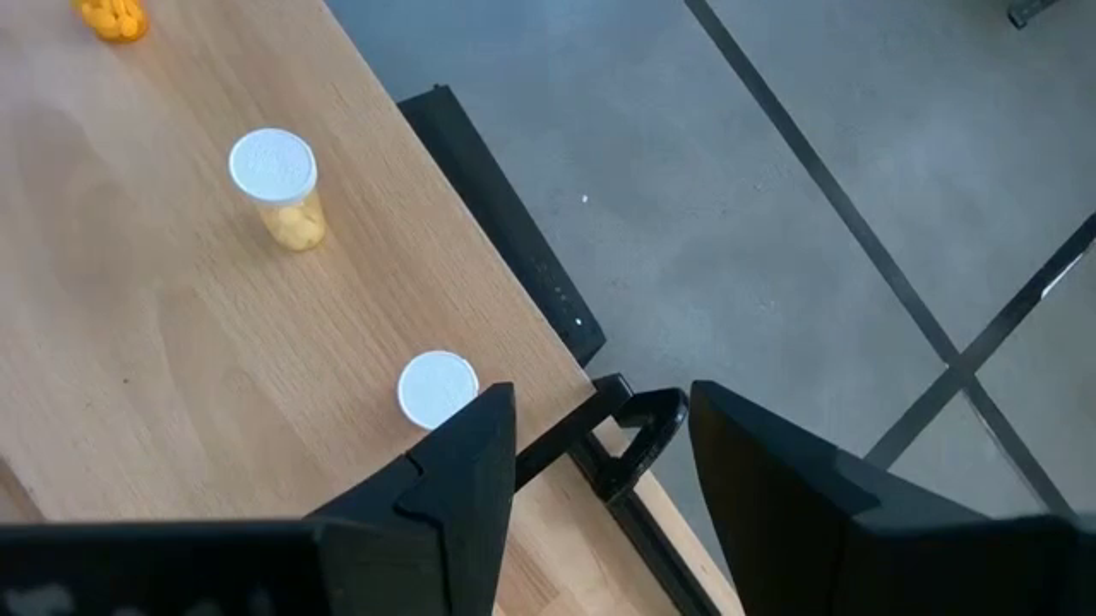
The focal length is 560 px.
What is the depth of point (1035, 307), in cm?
185.3
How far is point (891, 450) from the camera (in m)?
1.548
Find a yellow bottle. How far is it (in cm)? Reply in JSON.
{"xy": [271, 161], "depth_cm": 18.4}
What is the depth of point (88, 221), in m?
0.220
